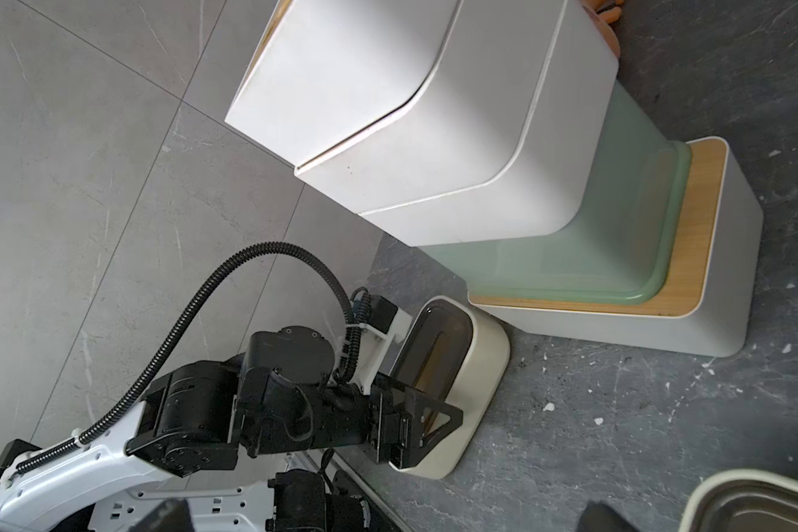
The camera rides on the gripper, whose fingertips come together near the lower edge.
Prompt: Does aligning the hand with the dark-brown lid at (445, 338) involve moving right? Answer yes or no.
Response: yes

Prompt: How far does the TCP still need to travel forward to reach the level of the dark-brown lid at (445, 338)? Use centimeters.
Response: approx. 34.2 centimeters

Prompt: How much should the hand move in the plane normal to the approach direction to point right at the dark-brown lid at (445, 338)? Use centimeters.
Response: right 6.2 centimeters, down 17.1 centimeters

